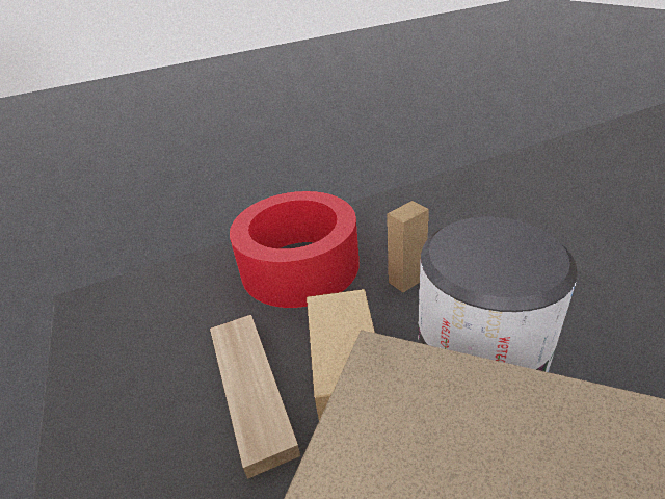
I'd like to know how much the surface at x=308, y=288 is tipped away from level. 90 deg
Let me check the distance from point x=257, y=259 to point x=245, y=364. 0.080 metres
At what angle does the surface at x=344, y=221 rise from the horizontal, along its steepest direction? 0 deg
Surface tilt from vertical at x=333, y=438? 90 deg
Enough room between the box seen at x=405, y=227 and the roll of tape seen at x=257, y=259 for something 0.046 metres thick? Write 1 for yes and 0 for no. 0
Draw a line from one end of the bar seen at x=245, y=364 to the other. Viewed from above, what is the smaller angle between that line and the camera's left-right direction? 68 deg
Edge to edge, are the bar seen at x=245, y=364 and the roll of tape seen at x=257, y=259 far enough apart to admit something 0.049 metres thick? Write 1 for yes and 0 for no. 0
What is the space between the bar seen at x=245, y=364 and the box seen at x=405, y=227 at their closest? 0.117 metres
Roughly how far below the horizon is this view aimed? 36 deg
